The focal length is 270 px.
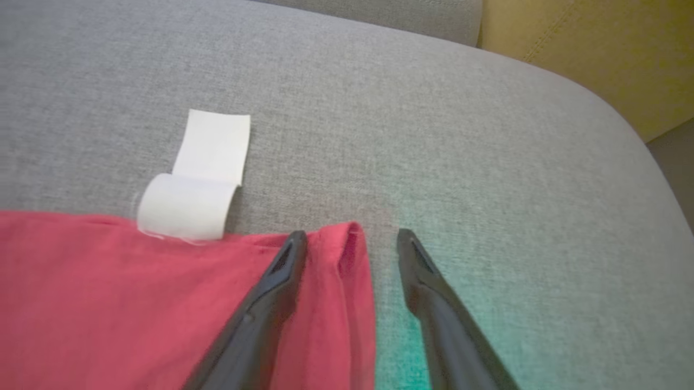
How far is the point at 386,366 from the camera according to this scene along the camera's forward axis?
0.090 m

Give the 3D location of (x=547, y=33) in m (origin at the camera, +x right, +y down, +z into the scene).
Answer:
(0.210, -0.192, 0.268)

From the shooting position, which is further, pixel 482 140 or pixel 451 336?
pixel 482 140

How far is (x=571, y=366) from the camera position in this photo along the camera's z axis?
104 mm

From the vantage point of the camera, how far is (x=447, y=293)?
7.7 cm

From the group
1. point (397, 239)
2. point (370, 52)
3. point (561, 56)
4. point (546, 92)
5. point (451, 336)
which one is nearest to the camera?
point (451, 336)

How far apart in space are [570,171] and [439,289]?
134 millimetres

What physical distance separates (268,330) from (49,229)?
0.266 ft

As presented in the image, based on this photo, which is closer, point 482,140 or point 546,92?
point 482,140

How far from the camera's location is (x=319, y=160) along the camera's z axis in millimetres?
117

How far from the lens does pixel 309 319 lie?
8.9cm

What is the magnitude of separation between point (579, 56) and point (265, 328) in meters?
0.388

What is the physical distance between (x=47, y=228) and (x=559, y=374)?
0.628ft

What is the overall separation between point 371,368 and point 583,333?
0.097 meters

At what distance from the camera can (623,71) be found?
27.1 cm

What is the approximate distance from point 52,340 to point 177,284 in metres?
0.035

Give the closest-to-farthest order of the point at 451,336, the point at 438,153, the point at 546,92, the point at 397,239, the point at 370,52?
the point at 451,336 → the point at 397,239 → the point at 438,153 → the point at 370,52 → the point at 546,92

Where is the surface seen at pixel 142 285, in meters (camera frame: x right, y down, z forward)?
(-0.064, 0.022, 0.082)

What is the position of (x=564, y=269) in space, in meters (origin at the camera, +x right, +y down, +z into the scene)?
(0.101, 0.025, 0.121)

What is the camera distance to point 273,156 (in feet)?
0.369

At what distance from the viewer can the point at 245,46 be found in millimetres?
142

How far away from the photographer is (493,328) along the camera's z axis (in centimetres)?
10.3

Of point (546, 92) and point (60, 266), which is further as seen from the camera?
point (546, 92)
